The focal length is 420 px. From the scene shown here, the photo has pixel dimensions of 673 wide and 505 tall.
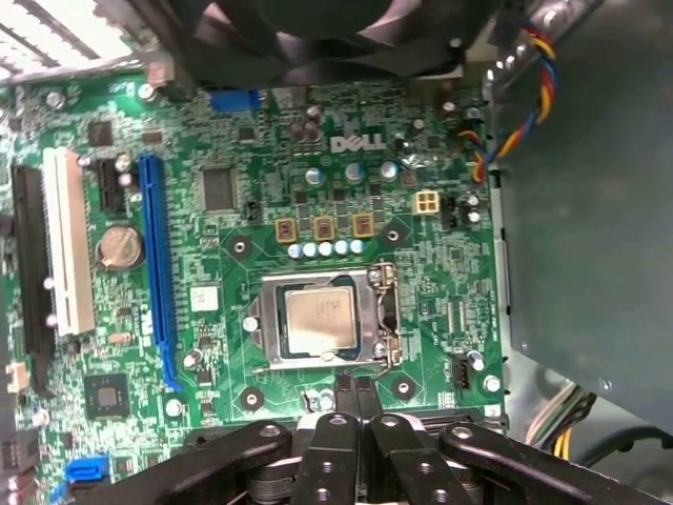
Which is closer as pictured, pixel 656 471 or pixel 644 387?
pixel 644 387

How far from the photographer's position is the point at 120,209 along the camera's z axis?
20.2 cm

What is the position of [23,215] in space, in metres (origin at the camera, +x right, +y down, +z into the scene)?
(-0.148, -0.022, 0.196)

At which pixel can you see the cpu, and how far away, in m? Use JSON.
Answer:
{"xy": [318, 323], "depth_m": 0.201}

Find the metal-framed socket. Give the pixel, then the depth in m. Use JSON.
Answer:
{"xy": [370, 317], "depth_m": 0.203}

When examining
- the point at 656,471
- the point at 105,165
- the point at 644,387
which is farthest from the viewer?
the point at 656,471

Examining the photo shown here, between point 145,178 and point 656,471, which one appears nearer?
point 145,178

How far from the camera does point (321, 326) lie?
0.20 metres

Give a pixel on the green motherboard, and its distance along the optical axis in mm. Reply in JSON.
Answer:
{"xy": [211, 296], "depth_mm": 206}

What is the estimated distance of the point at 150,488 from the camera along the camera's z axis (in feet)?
0.27

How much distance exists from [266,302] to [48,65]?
14.7 cm

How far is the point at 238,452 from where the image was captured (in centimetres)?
9.6

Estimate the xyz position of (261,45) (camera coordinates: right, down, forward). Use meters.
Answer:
(-0.025, -0.074, 0.142)

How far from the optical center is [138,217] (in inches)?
8.08

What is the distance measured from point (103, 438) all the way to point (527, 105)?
0.838ft

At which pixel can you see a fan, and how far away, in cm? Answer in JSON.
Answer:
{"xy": [317, 32], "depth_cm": 11.8}

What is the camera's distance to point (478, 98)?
0.671 ft

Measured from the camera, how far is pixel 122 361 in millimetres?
207

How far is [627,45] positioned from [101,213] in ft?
0.73

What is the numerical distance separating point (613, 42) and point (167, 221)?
19.1 centimetres

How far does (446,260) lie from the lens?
206 millimetres
